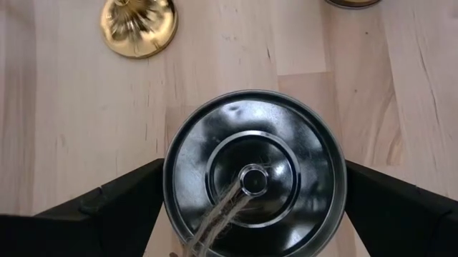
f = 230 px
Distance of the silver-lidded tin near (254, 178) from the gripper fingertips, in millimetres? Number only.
18

